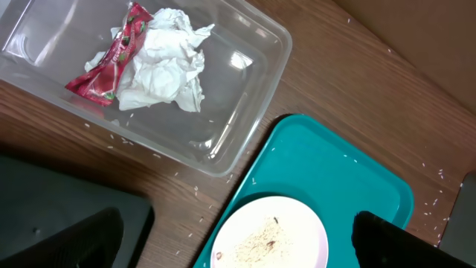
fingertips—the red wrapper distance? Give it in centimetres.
About 25.6 centimetres.
